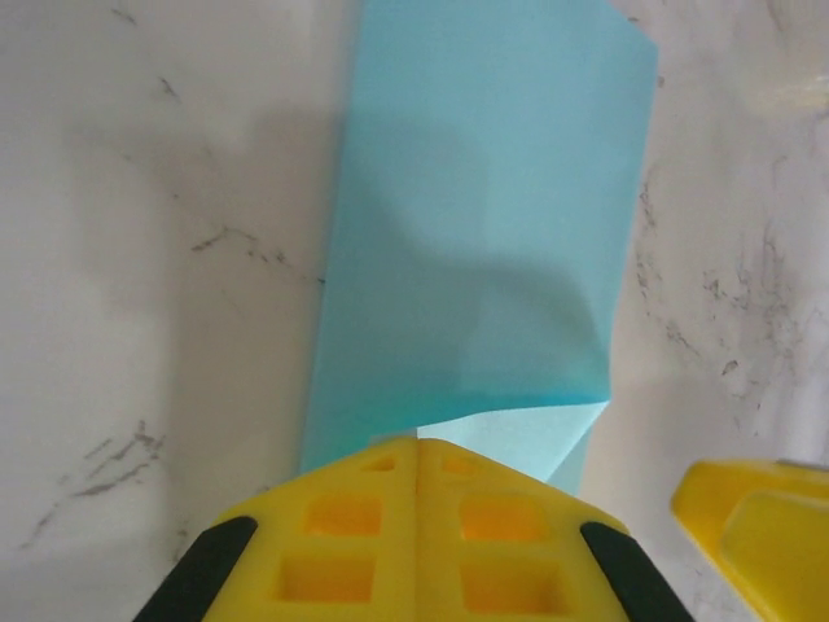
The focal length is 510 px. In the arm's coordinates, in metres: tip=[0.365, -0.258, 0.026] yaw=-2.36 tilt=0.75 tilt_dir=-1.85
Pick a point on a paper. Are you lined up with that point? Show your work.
Paper: pixel (479, 220)
Spot straight below the gripper: (375, 441)
Error right in the picture ≈ 0.028 m
Error up in the picture ≈ 0.045 m
Picture right, in the arm's axes = (cos(yaw), sin(yaw)) = (cos(-2.36), sin(-2.36)) = (-0.710, -0.704)
Picture up, in the arm's axes = (-sin(yaw), cos(yaw)) = (0.704, -0.710)
Move = error right × picture right + error up × picture up = 0.028 × (-0.710, -0.704) + 0.045 × (0.704, -0.710) = (0.012, -0.052) m
New position = tip + move = (0.365, -0.258) + (0.012, -0.052) = (0.377, -0.310) m
Length of the move = √(0.012² + (-0.052)²) = 0.053 m
Lined up (within 0.02 m)? 0.053 ≥ 0.02, so no
